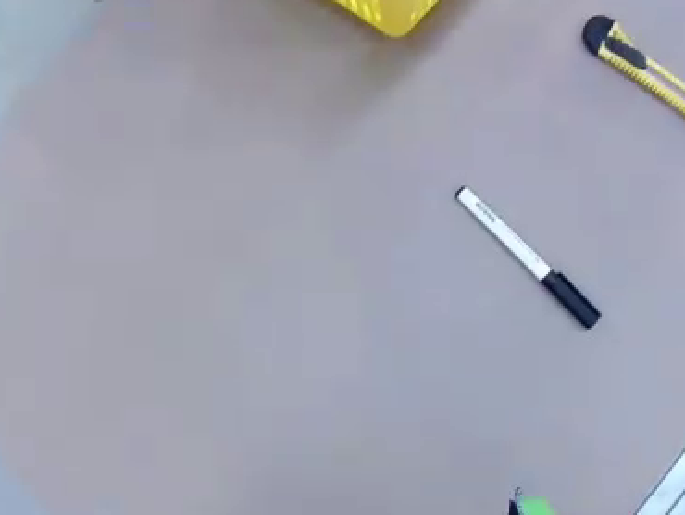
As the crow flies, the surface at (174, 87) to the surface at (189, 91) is 1.3 cm.
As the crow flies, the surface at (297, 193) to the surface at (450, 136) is 12.3 cm.
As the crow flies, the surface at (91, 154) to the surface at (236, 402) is 23.0 cm.
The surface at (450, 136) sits 49.8 cm from the camera.
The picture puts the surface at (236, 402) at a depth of 47.0 cm.
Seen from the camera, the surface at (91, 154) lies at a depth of 51.1 cm.
